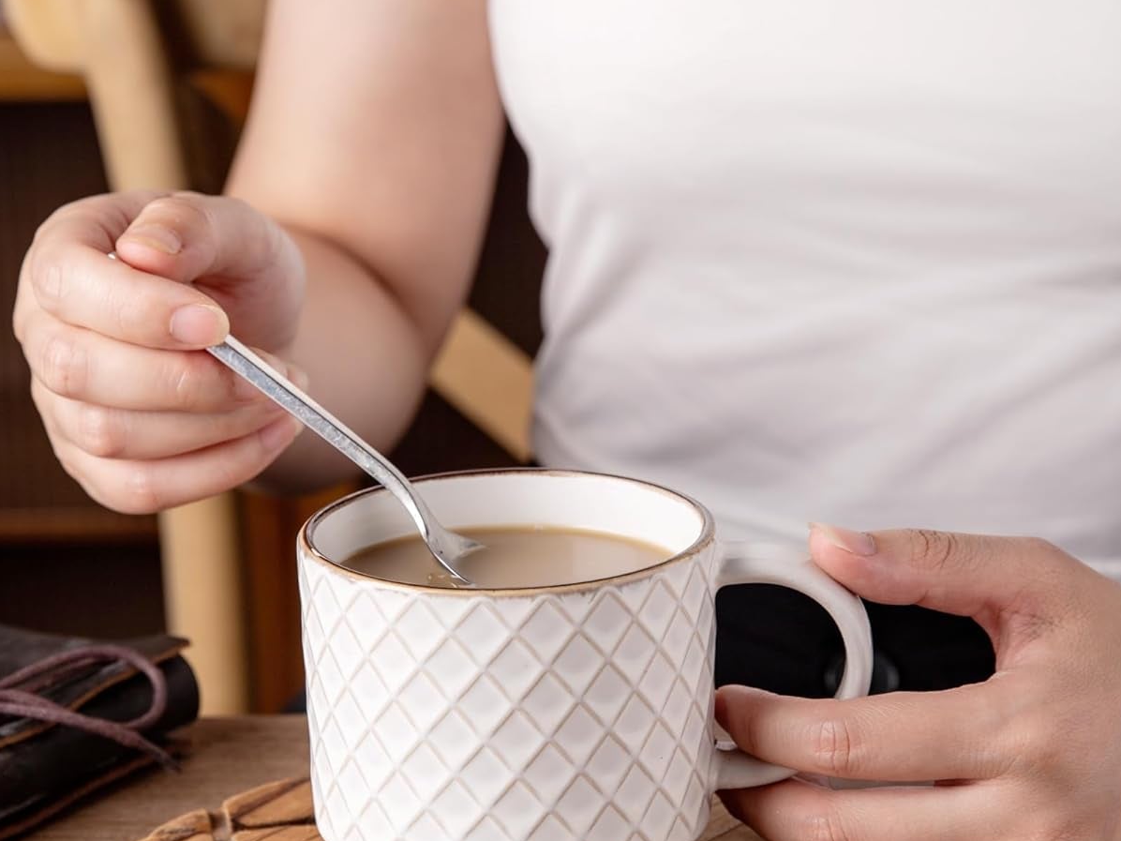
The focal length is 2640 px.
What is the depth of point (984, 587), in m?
0.582
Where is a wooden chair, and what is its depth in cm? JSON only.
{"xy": [162, 137], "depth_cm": 101.6}
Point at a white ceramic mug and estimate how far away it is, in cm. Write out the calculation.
Position in the image: (527, 706)
Edges: (316, 799), (826, 576)
Size in pixels = sqrt((826 - 316)^2 + (799 - 576)^2) = 557 px
Actual size: about 11.9 cm
Distance from the camera = focal length * actual size / size in pixels = 2640 * 11.9 / 557 = 56.4 cm
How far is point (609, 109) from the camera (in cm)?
80.6
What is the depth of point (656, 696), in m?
0.564
